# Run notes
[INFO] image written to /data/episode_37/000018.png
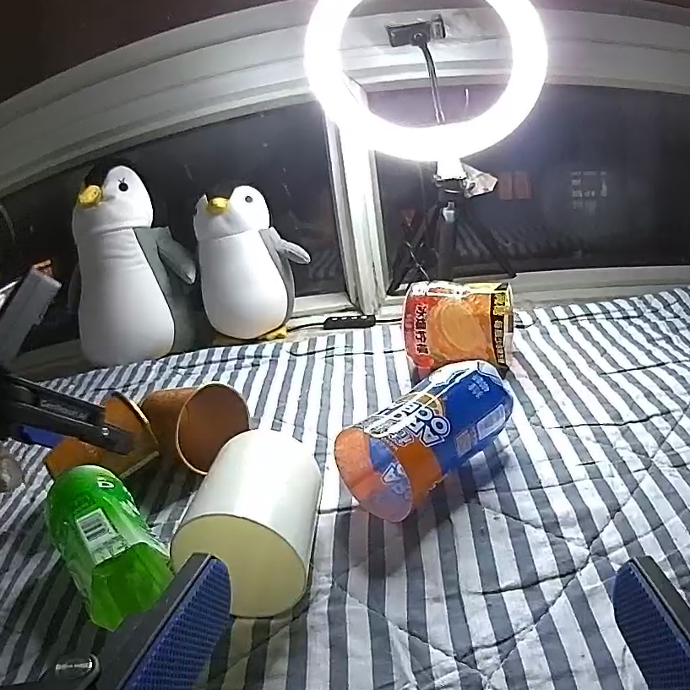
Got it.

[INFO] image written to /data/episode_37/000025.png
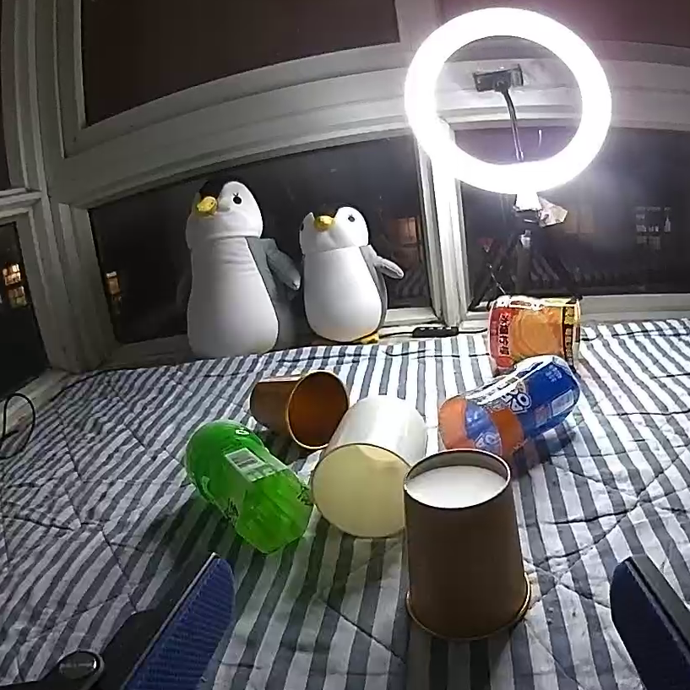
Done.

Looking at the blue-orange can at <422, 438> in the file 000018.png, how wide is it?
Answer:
0.058 meters
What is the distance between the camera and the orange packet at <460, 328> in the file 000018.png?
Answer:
0.476 meters
